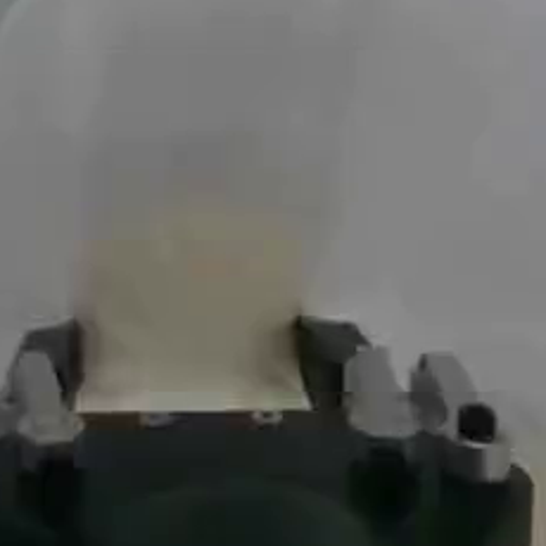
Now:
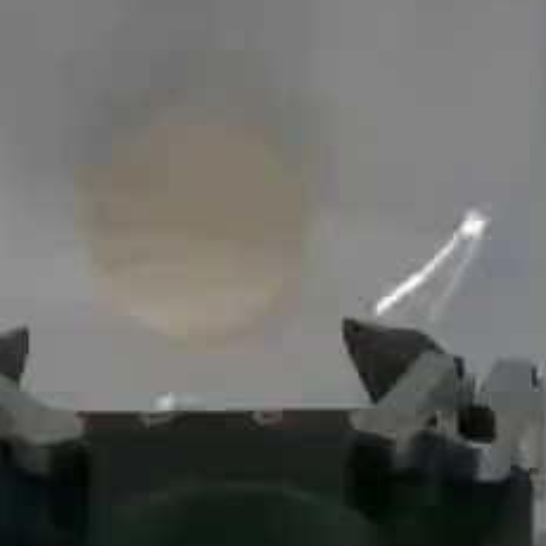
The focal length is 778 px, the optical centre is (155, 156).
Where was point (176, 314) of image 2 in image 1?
out of view
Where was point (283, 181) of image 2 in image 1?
out of view
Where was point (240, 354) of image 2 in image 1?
out of view
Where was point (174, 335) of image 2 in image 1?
out of view
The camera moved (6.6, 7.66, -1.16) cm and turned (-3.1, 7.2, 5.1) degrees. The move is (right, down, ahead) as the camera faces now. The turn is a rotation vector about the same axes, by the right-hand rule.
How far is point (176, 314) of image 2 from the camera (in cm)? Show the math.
Same point in image 1: out of view, so can't triangulate
Estimated depth ≈ 28.3 cm
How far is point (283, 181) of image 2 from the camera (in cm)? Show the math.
Same point in image 1: out of view, so can't triangulate
Estimated depth ≈ 29.1 cm
